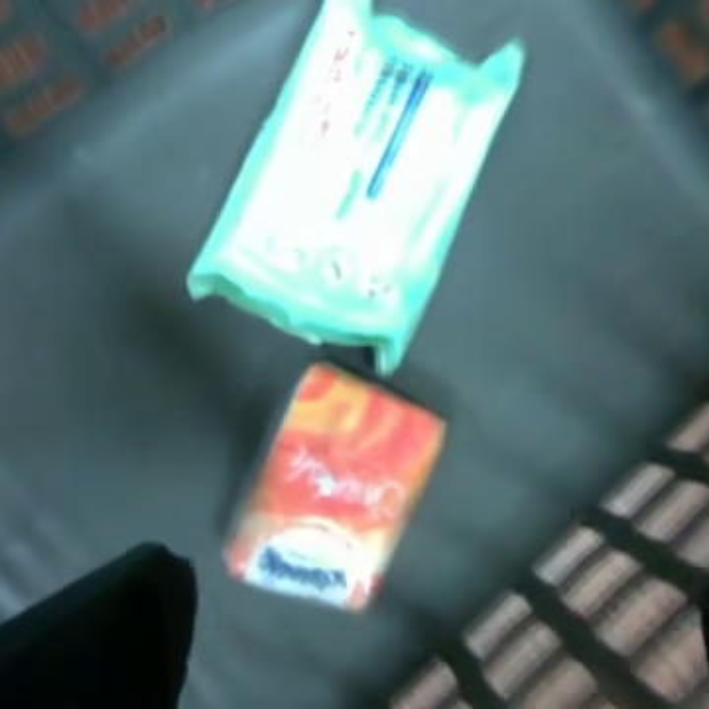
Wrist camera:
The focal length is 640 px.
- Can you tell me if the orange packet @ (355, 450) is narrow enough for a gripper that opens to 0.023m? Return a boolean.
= False
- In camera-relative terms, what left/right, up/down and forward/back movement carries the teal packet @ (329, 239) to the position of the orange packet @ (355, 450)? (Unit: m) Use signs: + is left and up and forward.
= -0.008, -0.078, 0.009
